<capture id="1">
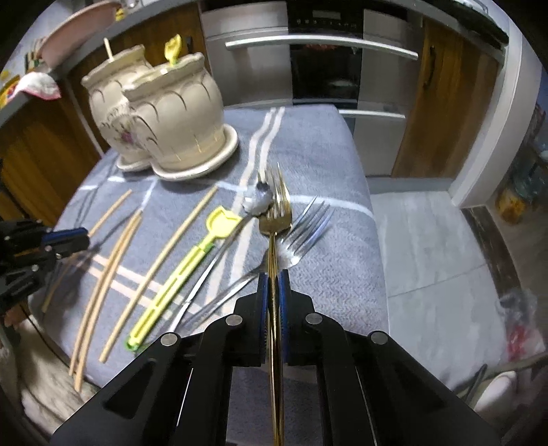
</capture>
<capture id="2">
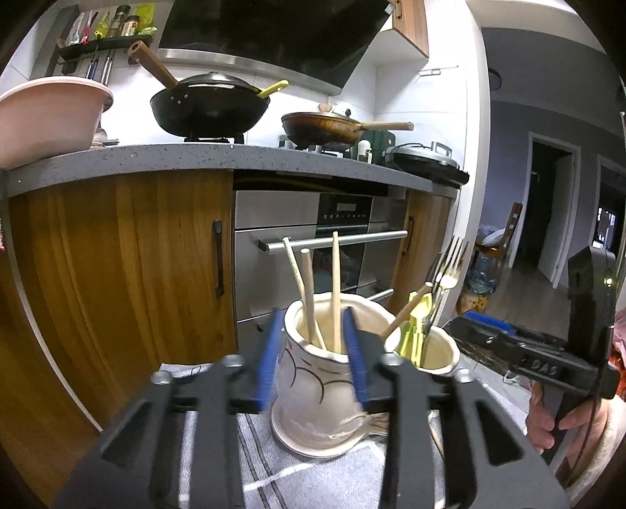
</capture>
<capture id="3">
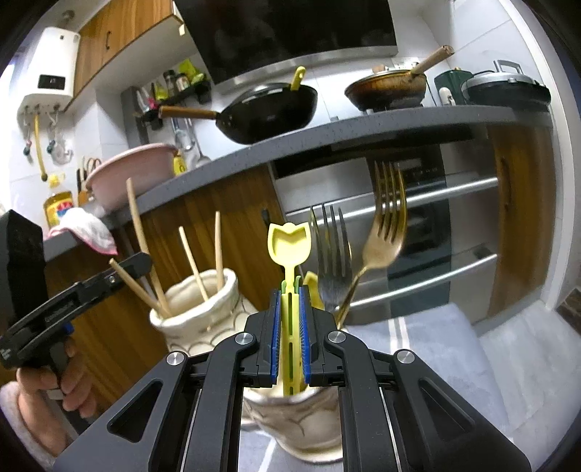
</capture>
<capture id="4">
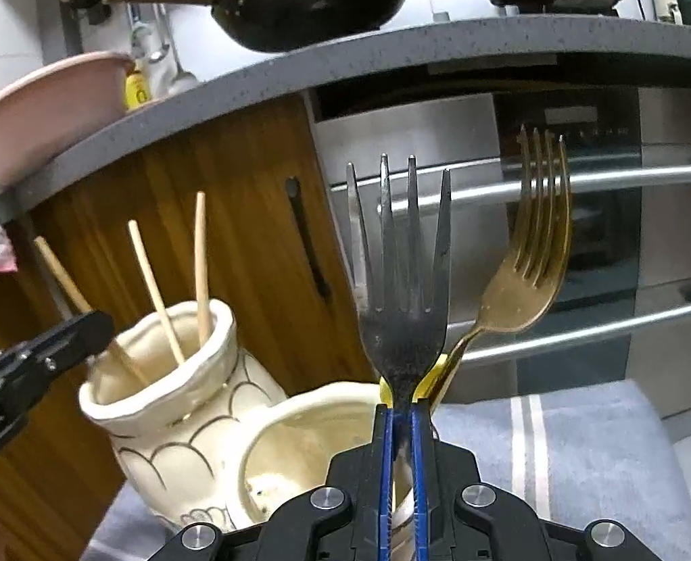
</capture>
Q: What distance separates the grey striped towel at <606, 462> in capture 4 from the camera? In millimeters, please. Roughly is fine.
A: The grey striped towel at <606, 462> in capture 4 sits about 208 mm away.
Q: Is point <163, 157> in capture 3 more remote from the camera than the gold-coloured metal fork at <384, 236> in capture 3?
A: yes
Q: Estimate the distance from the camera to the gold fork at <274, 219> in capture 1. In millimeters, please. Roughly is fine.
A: Somewhere near 161 mm.
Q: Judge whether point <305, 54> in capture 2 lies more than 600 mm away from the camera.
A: yes
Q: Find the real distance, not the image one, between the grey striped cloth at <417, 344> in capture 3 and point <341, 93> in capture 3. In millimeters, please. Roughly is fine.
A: About 1037 mm, straight-line.
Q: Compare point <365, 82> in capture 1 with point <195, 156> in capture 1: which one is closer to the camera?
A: point <195, 156> in capture 1
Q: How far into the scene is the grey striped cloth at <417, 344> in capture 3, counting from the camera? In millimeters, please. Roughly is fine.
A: 213 mm from the camera.
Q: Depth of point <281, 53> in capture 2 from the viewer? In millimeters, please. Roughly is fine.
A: Roughly 750 mm from the viewpoint.
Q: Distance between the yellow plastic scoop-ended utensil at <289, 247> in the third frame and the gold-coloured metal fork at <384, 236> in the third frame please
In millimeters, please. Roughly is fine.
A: Approximately 59 mm.
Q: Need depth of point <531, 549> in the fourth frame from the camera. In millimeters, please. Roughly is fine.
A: Point <531, 549> in the fourth frame sits about 56 mm away.
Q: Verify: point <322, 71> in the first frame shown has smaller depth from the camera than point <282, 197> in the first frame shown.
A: no
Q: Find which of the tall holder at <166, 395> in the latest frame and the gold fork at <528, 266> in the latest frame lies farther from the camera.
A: The tall holder.
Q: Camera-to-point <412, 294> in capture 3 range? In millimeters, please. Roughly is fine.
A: I'd estimate 517 mm.
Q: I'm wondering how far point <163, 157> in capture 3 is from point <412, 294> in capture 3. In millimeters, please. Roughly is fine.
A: About 767 mm, straight-line.
